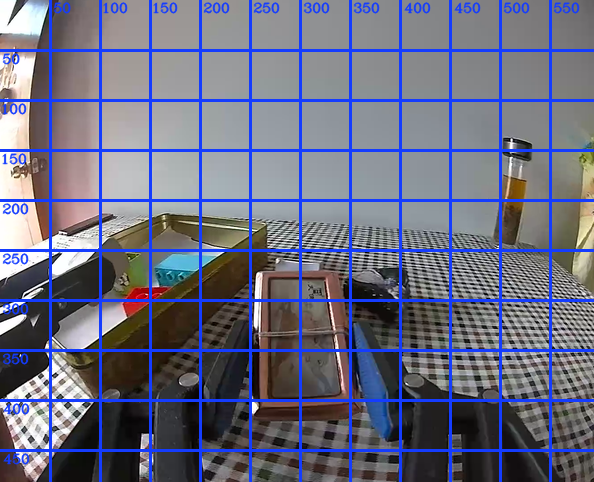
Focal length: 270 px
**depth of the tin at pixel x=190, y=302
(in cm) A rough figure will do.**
approx. 21 centimeters

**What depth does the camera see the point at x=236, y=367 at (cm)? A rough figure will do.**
approx. 9 centimeters

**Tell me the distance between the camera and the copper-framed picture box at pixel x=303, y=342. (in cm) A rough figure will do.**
approx. 11 centimeters

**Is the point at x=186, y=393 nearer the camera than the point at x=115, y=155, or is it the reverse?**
the point at x=186, y=393

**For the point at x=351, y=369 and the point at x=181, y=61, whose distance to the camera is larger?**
the point at x=181, y=61

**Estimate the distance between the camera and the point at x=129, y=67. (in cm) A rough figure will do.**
approx. 53 centimeters

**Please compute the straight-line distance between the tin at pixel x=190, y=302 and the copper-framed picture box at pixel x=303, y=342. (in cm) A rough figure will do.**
approx. 14 centimeters

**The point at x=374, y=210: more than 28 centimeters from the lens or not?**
yep

